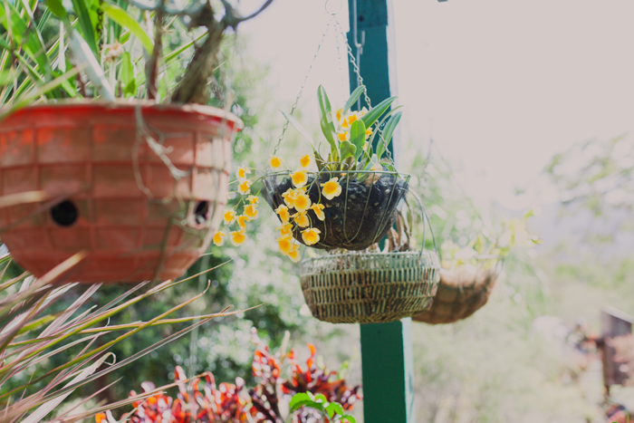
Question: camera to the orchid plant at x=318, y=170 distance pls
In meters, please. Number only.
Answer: 1.45

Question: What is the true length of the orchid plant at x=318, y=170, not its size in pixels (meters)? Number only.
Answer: 0.48

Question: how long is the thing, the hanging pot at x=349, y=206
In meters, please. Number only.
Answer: 0.27

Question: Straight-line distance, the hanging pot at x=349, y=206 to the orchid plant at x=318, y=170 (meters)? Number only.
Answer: 0.16

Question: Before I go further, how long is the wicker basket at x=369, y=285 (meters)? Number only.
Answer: 0.31

